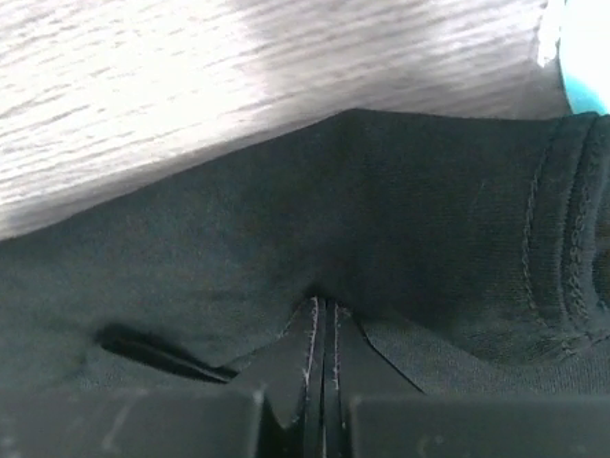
### Is the spot at [488, 318] less than 7 centimeters out from the lens? Write 1 for yes and 0 for no.
0

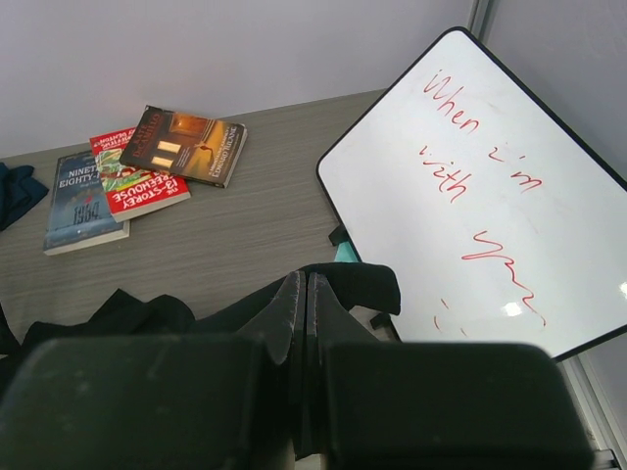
### Is the spot at [72, 275] less than 130 centimeters out from the lens? Write 1 for yes and 0 for no.
1

